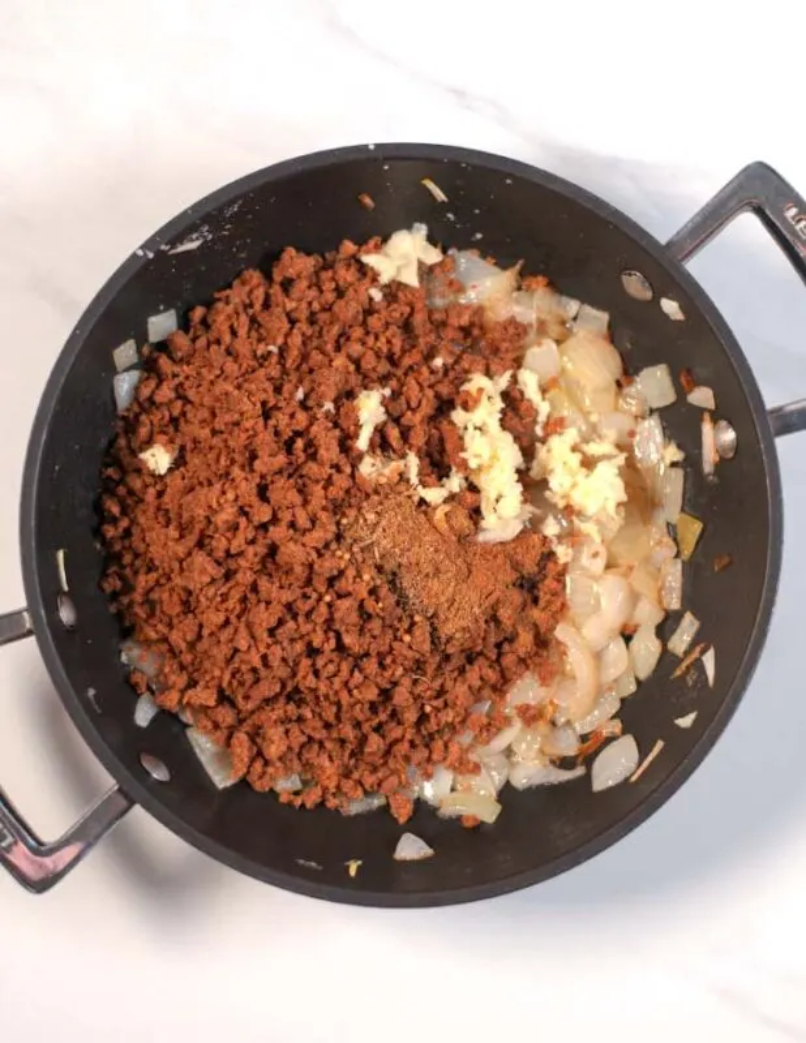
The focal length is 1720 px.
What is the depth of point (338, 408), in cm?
67.1
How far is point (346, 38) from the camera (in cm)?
73.6
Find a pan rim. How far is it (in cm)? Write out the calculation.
Position in the image: (82, 711)
Endpoints: (369, 904), (421, 147)
Size in the image = sqrt((421 - 369)^2 + (904 - 147)^2) = 759 px
Real size: about 28.0 cm
Depth = focal length * real size / size in the image = 1720 * 28.0 / 759 = 63.5 cm
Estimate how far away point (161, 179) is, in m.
0.727
